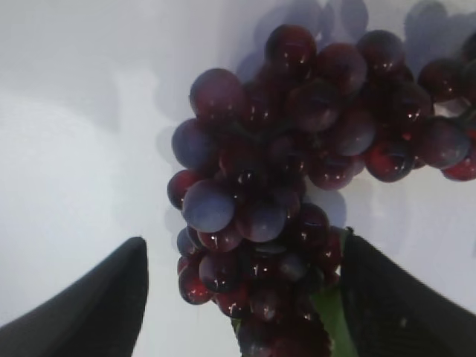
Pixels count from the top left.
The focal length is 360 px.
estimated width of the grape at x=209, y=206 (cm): 2
